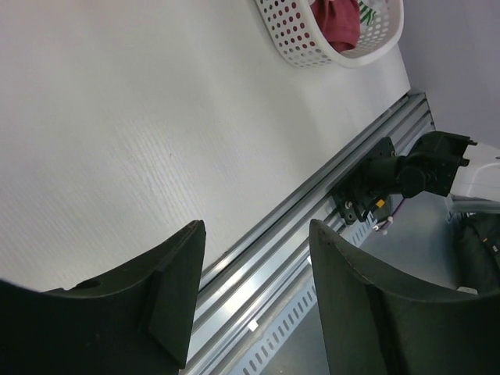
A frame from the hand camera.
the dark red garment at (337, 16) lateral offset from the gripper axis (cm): right by 10.6
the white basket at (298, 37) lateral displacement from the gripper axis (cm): right by 4.9
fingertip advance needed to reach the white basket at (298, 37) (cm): 29.3
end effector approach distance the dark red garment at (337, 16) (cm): 35.1
